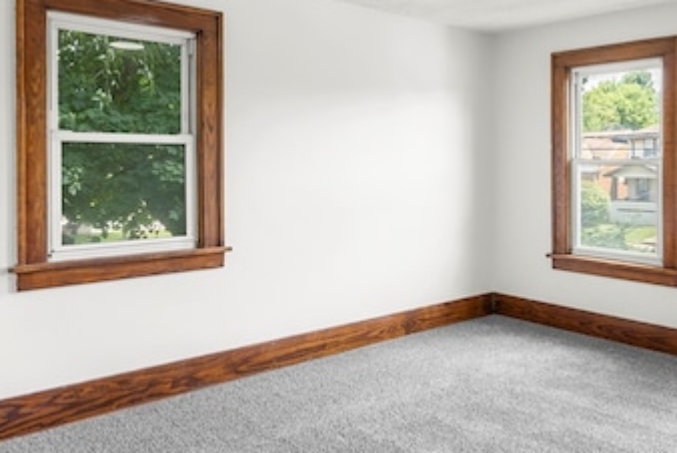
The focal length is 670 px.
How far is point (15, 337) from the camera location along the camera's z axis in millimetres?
3503

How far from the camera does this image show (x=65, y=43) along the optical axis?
3.61m

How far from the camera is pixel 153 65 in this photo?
391cm

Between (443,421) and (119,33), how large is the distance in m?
2.66

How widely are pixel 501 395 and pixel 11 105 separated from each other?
9.54 ft

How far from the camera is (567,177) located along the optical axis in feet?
16.7

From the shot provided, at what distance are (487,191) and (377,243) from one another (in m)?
1.28

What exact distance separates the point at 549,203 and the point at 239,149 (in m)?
2.49

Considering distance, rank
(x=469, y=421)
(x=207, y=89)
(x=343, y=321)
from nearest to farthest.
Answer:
(x=469, y=421)
(x=207, y=89)
(x=343, y=321)

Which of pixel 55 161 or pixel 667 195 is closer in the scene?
pixel 55 161

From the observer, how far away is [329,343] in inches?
184

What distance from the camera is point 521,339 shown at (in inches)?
191

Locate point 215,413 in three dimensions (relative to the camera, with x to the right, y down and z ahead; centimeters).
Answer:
(-61, 95, 366)

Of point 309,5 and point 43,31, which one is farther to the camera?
point 309,5

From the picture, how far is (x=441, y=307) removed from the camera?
5.34 metres

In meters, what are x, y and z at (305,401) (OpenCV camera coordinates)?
(-0.16, 0.94, 3.79)

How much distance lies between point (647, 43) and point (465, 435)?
2.96 metres

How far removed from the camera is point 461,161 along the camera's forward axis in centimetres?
543

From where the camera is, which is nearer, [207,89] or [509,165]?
[207,89]

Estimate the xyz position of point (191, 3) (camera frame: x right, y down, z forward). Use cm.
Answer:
(-83, -129, 391)

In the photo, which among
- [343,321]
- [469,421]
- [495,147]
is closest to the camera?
[469,421]

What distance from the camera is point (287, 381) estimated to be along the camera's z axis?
414 centimetres

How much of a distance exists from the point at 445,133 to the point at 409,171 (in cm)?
49
